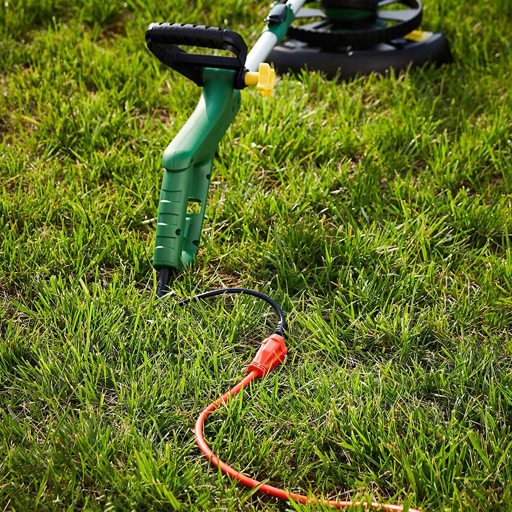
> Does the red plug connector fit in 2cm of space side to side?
no
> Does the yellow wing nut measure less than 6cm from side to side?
yes
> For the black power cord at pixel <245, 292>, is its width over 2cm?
no
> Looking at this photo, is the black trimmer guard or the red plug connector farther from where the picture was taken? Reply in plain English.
In terms of distance to the camera, between the black trimmer guard and the red plug connector the larger belongs to the black trimmer guard.
